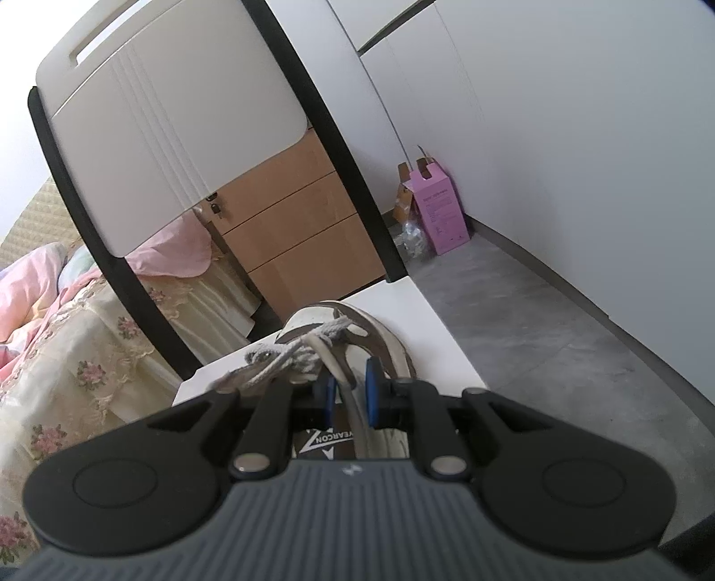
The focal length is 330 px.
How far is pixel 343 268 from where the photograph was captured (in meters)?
1.06

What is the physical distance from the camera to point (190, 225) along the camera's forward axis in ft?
3.37

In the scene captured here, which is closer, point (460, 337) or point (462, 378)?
point (462, 378)

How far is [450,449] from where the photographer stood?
0.06 meters

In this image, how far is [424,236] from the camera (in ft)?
3.57

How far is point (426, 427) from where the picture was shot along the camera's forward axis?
0.230 ft

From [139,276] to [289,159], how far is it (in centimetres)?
50.8

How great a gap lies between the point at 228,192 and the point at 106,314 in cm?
50.7

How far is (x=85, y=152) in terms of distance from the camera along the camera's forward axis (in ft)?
0.95

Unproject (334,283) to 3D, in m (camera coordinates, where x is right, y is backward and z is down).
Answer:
(-0.051, -1.075, -0.016)

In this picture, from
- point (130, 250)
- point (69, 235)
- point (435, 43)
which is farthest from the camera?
point (69, 235)

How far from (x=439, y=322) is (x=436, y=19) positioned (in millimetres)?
671

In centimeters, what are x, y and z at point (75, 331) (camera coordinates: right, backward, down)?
(-47.6, -42.6, 7.6)

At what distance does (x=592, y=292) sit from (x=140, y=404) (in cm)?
89.6

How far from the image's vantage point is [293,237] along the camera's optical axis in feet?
3.22

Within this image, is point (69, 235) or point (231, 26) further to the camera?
point (69, 235)

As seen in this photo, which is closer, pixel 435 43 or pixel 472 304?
pixel 435 43

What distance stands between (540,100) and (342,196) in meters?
0.63

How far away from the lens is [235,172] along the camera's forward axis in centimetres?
32.5

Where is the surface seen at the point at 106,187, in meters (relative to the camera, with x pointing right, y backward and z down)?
(-0.298, -0.311, -0.123)

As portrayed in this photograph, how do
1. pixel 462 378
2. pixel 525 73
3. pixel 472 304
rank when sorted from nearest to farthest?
pixel 462 378 < pixel 525 73 < pixel 472 304

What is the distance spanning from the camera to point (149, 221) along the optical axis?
0.34m

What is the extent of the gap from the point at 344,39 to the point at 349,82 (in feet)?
0.65
